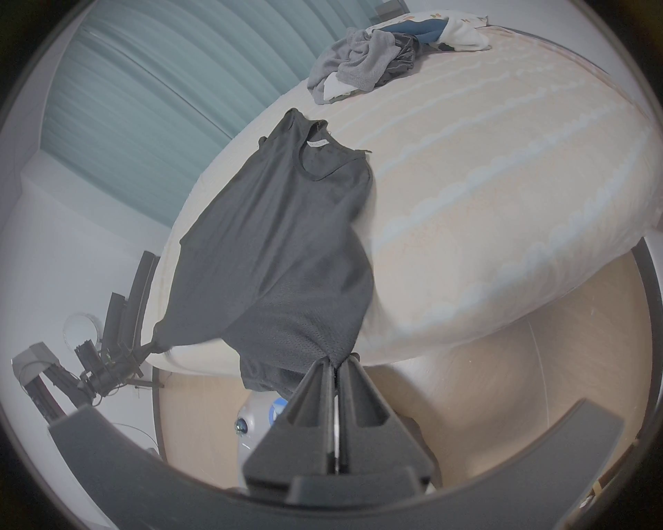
more distant of the surface at 479,354 / the surface at 273,244: the surface at 479,354
extra depth of the surface at 399,140 over the surface at 362,271: 4.3 cm
the surface at 275,266 vs the surface at 268,180 closest: the surface at 275,266
measured distance the surface at 273,244 to the surface at 268,180: 15.5 cm
the surface at 426,209 depth estimate: 13.0 cm
measured distance the surface at 275,266 to the surface at 362,271: 10.9 cm
